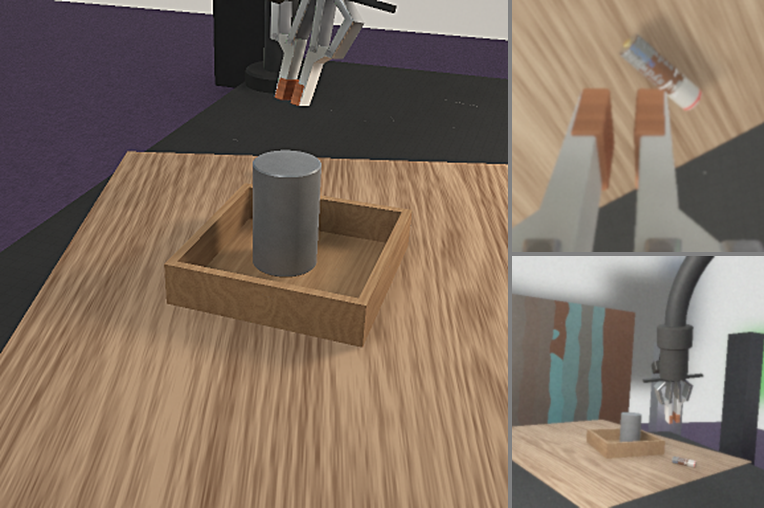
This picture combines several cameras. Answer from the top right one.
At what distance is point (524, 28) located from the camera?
0.18m

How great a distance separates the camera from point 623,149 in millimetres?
227

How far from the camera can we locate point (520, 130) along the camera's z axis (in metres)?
0.21

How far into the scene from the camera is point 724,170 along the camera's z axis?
9.61 inches

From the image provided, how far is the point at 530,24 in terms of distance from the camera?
184mm
